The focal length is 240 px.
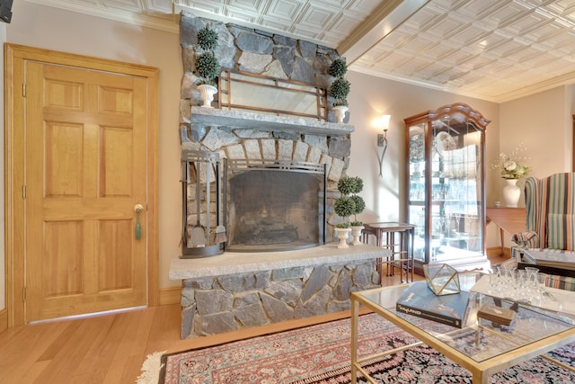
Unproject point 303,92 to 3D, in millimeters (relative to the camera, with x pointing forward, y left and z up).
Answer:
(2543, -163, 1036)

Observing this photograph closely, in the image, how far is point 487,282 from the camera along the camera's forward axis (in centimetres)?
149

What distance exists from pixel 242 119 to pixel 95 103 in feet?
4.02

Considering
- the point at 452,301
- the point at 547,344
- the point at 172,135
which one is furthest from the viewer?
the point at 172,135

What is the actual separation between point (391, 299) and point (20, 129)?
2.85 meters

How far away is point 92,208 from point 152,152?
66cm

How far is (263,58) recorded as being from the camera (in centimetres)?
238

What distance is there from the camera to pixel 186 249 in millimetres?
1907

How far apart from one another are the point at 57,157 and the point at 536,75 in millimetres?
5482

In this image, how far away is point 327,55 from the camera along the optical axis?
2.63 meters

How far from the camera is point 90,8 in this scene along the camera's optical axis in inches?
79.4

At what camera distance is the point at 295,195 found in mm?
2447

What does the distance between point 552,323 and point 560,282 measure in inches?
27.8

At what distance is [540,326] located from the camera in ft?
3.39

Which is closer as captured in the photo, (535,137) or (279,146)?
(279,146)

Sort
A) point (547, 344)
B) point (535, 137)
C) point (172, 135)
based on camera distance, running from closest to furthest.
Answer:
point (547, 344) < point (172, 135) < point (535, 137)

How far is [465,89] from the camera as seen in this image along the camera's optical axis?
145 inches

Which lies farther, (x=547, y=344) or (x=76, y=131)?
(x=76, y=131)

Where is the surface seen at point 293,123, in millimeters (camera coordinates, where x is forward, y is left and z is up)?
(2236, -53, 624)

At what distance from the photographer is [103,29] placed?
2072 millimetres

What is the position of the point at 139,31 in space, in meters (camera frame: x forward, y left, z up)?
(2.16, 1.30, 1.42)

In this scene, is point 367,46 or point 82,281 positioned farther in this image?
point 367,46

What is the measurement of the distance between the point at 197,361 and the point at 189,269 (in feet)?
1.81
